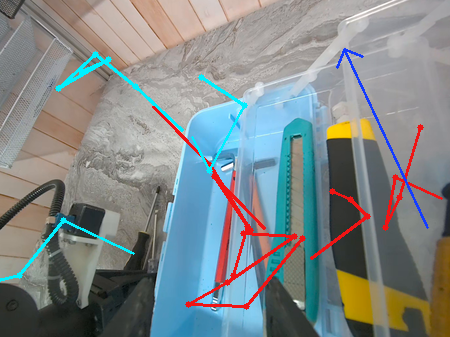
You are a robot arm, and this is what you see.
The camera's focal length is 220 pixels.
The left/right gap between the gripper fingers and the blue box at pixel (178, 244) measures 2.8 centimetres to the left.
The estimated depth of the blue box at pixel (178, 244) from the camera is 24.9 centimetres.
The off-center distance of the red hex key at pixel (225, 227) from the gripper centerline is 2.8 centimetres to the right.
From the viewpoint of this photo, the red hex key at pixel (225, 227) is 26.9 centimetres away.
